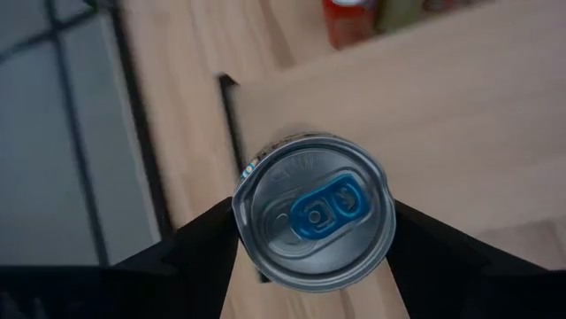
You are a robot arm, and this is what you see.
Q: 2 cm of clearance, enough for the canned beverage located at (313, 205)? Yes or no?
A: no
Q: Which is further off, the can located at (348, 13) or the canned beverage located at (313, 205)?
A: Of the can located at (348, 13) and the canned beverage located at (313, 205), the more remote from the camera is the can.
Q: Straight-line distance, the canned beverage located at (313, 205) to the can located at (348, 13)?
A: The distance separating the canned beverage located at (313, 205) and the can located at (348, 13) is roughly 29.2 cm.
